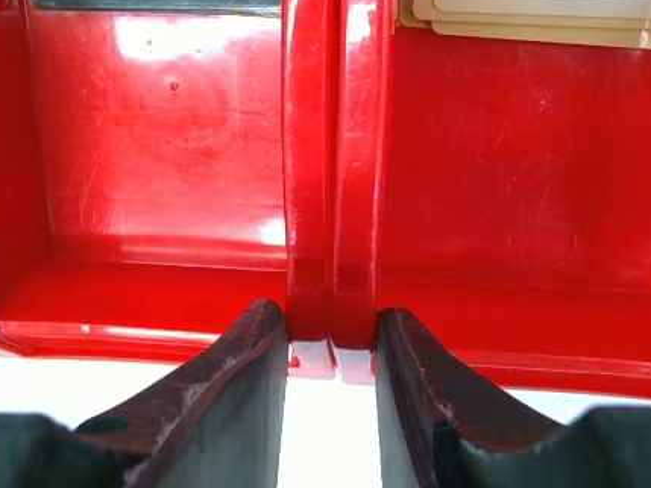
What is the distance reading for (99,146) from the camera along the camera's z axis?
0.214m

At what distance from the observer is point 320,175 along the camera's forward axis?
124 mm

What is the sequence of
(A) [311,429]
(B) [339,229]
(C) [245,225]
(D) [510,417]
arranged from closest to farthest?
(D) [510,417], (B) [339,229], (C) [245,225], (A) [311,429]

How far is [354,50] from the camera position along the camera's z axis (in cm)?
11.4

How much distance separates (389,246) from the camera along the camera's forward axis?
0.706 feet

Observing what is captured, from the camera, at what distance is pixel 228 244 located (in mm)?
220

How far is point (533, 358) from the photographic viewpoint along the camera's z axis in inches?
7.17

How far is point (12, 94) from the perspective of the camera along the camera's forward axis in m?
0.199

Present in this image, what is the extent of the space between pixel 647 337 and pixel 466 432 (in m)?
0.148

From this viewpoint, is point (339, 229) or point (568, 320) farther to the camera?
point (568, 320)

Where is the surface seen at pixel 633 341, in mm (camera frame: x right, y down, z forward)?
(99, 31, 187)

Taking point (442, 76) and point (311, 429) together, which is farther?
point (311, 429)

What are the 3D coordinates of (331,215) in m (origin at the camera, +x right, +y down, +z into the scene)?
(0.001, -0.006, 0.127)

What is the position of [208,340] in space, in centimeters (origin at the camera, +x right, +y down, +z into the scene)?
(-3.6, 3.0, 18.6)

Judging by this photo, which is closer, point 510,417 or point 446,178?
point 510,417

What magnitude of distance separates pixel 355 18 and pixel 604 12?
105 millimetres

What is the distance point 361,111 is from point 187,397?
64 mm

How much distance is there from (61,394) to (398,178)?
0.542 ft

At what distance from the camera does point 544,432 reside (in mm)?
69

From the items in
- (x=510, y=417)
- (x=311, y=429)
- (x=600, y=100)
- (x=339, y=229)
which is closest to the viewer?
(x=510, y=417)

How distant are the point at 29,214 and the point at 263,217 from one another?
0.269ft

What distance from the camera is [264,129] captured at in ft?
0.673

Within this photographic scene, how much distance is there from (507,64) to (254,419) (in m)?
0.150
